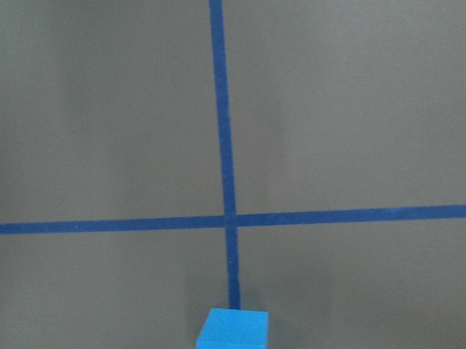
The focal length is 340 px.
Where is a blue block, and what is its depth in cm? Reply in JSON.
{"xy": [230, 329], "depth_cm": 24.6}
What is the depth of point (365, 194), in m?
0.256
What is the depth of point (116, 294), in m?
0.294
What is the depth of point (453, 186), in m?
0.246
